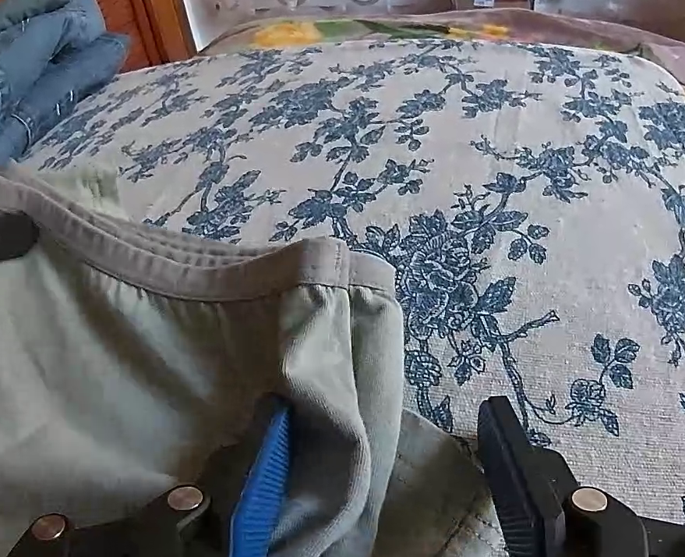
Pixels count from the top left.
Q1. Is it the case that the blue-flowered bedspread @ (545,189) is closer to the camera than the point at (667,321)? (Y/N)
A1. N

Q2. Is it the case that the point at (346,69) is closer to the camera than the point at (471,119)? (Y/N)
A2. N

Q3. Is it the case that the point at (485,310) is closer to the camera than the point at (218,59)? (Y/N)
A3. Y

Q4. Is it the case that the point at (403,266) is closer to the camera than the point at (347,454)? (Y/N)
A4. N

